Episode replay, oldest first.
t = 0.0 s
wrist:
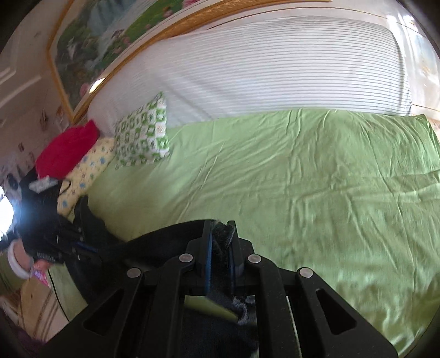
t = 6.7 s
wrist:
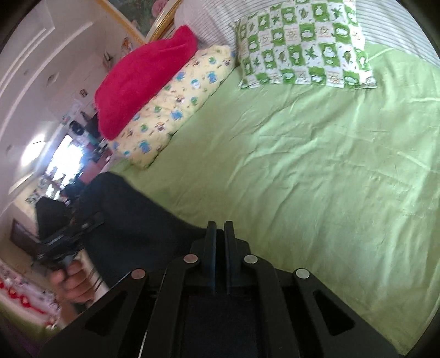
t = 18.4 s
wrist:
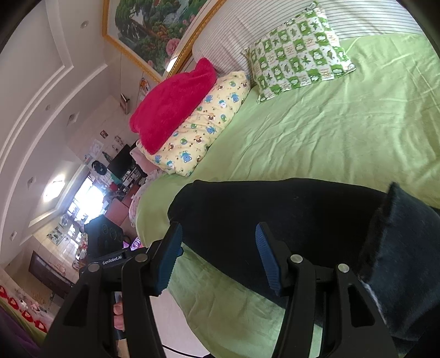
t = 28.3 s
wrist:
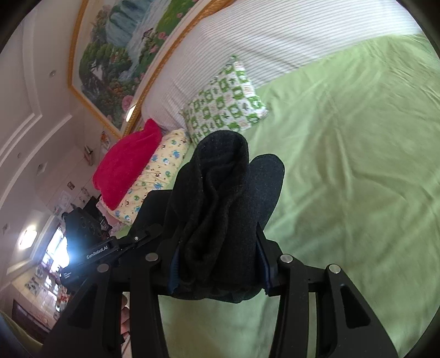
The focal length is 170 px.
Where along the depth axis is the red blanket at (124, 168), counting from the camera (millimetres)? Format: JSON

{"answer_mm": 637}

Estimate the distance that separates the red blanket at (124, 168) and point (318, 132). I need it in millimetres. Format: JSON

{"answer_mm": 693}

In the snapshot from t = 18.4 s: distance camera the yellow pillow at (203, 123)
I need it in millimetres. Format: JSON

{"answer_mm": 573}

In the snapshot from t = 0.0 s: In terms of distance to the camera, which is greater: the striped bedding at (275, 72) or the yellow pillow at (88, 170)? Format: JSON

{"answer": "yellow pillow"}

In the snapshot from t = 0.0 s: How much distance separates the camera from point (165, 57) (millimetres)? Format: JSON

{"answer_mm": 417}

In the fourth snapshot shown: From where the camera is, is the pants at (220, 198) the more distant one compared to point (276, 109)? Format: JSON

{"answer": false}

